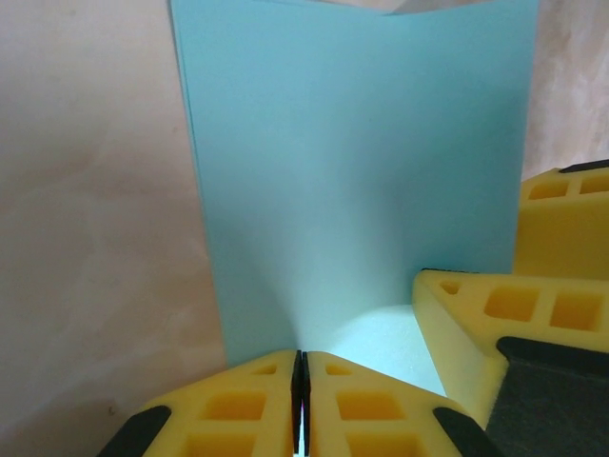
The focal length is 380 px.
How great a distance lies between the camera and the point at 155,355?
72 mm

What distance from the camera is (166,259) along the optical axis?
0.07 m

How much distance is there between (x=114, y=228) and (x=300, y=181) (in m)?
0.04

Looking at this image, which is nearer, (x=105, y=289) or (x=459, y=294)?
(x=105, y=289)

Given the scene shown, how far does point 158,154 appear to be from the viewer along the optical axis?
6.4 centimetres

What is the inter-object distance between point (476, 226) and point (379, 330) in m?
0.04

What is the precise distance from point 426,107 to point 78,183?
0.09 meters

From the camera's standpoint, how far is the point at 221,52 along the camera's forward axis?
2.63 inches

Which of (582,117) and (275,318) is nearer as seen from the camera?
(275,318)

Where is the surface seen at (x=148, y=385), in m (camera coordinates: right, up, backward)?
(-0.029, -0.030, -0.072)

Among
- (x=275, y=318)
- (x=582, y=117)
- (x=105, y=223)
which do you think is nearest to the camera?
(x=105, y=223)

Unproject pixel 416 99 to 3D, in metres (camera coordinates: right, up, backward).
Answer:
(0.031, 0.035, -0.099)

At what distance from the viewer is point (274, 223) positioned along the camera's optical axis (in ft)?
0.27

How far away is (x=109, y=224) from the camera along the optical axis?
62 millimetres

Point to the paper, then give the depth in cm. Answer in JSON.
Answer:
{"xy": [362, 171], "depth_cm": 9.4}

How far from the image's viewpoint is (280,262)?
84 mm

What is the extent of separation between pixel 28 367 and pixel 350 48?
0.09 metres

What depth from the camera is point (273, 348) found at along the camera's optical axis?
89 mm
